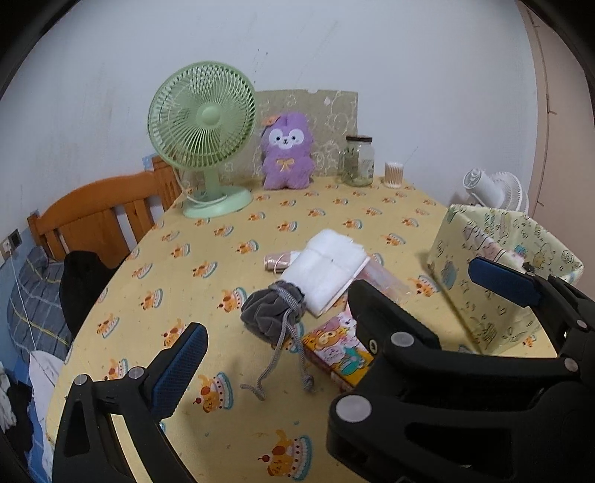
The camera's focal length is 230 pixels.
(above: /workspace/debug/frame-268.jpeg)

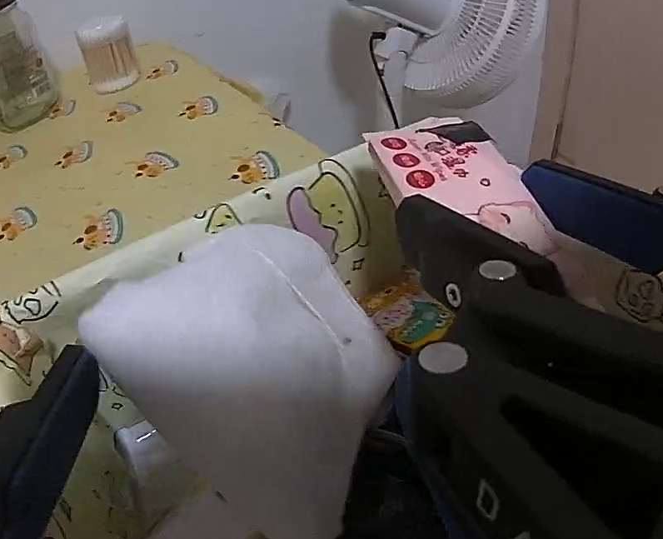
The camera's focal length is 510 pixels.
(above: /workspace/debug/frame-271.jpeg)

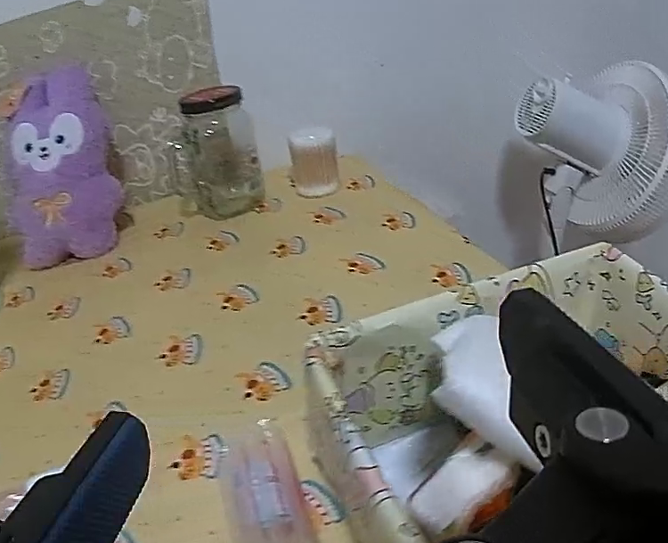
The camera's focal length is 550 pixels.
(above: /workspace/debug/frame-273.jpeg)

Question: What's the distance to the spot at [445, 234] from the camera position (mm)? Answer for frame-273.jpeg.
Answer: 537

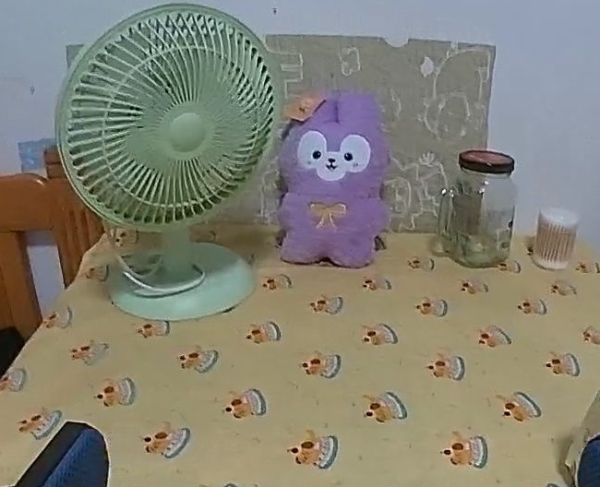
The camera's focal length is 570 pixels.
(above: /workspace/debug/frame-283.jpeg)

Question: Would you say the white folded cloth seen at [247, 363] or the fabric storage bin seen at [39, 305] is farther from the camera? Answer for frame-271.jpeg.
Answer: fabric storage bin

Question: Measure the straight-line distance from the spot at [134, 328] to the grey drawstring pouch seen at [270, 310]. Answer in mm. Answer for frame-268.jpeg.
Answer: 175

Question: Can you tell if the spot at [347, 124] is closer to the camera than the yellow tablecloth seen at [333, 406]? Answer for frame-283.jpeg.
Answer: Nope

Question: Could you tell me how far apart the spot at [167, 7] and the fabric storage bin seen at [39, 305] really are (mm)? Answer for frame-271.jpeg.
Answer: 563

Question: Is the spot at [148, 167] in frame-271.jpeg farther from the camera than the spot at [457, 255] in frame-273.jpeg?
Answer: Nope

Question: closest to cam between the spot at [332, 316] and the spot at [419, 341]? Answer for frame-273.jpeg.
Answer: spot at [419, 341]

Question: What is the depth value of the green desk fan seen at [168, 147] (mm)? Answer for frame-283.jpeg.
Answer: 489

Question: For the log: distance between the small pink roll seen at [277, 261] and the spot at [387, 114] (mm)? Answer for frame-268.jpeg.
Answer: 630

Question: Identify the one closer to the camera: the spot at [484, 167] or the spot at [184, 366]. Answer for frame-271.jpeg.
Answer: spot at [184, 366]

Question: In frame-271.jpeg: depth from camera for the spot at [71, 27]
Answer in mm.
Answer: 514

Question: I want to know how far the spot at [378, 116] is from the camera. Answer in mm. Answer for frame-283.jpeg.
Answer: 736

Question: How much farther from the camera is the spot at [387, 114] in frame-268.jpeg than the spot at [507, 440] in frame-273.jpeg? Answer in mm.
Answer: 389

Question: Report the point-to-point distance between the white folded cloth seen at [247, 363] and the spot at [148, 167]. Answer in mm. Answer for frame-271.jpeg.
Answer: 307

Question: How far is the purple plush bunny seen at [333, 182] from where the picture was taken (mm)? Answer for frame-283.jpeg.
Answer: 696

